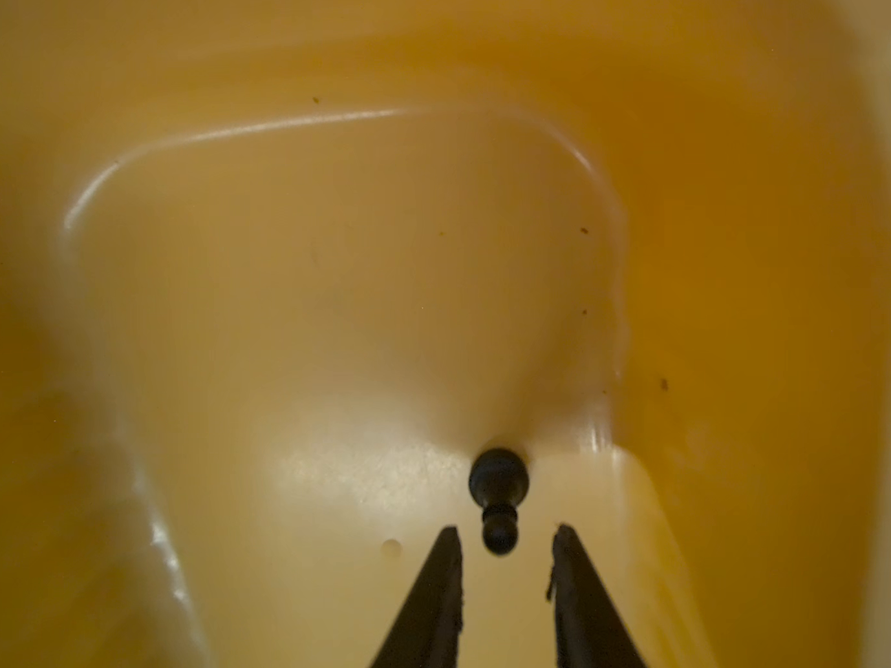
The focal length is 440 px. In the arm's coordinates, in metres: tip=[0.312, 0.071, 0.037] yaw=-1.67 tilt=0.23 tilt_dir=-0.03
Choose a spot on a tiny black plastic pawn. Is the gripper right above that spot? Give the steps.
Tiny black plastic pawn: at (500, 473)
Where the gripper would land: (498, 545)
Error right in the image: about 0.000 m
Error up in the image: about 0.007 m
Image right, in the arm's axes = (cos(yaw), sin(yaw)) = (cos(-1.67), sin(-1.67)) = (-0.099, -0.995)
Image up, in the arm's axes = (-sin(yaw), cos(yaw)) = (0.995, -0.099)
Move = error right * image right + error up * image up = 0.000 * (-0.099, -0.995) + 0.007 * (0.995, -0.099) = (0.007, -0.001) m
Target = tip + move = (0.312, 0.071) + (0.007, -0.001) = (0.319, 0.070) m
Length of the move = sqrt(0.007^2 + (-0.001)^2) = 0.007 m
Lined up (within 0.02 m)? 0.007 < 0.02, so yes
